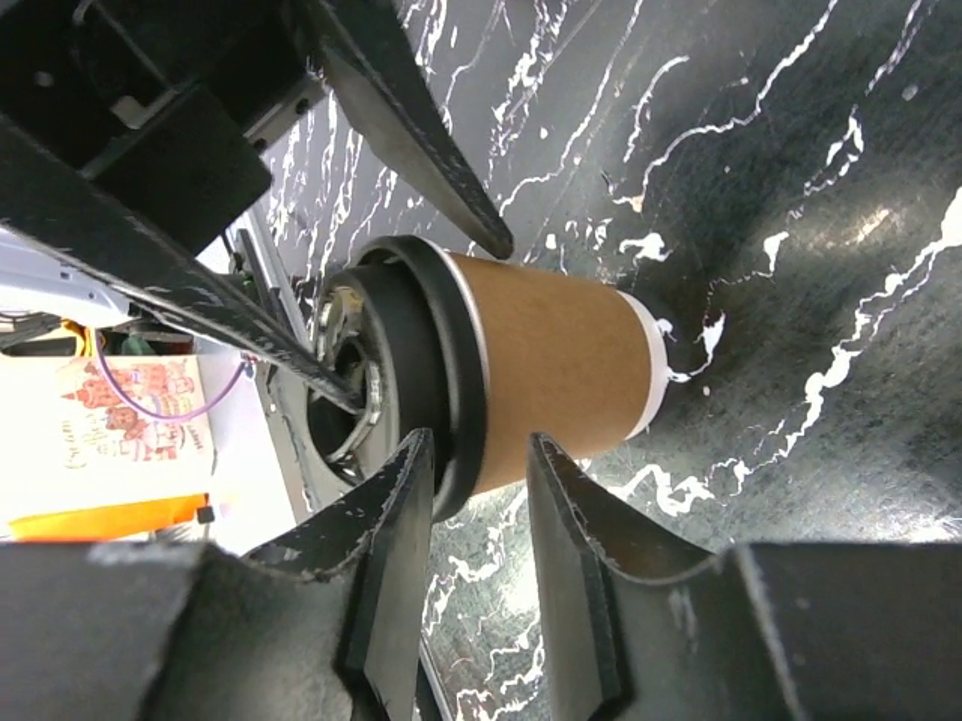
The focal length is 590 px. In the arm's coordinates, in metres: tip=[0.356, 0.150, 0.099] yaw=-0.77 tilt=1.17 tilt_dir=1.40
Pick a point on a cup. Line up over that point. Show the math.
Cup: pixel (564, 353)
Going straight down, the gripper lands at: (485, 442)
Offset right in the image ≈ -0.005 m (measured parallel to the ground, though from here the point appears right of the landing spot)
Offset up in the image ≈ 0.023 m
Image right, in the arm's axes = (cos(yaw), sin(yaw)) = (cos(-0.77), sin(-0.77)) = (0.718, -0.696)
Image up, in the arm's axes = (-sin(yaw), cos(yaw)) = (0.696, 0.718)
Move = offset right × image right + offset up × image up = -0.005 × (0.718, -0.696) + 0.023 × (0.696, 0.718) = (0.012, 0.020) m
Target = tip + move = (0.356, 0.150) + (0.012, 0.020) = (0.368, 0.170) m
Length of the move = √(0.012² + 0.020²) = 0.023 m
Lined up to begin with (within 0.02 m)? 0.023 ≥ 0.02, so no
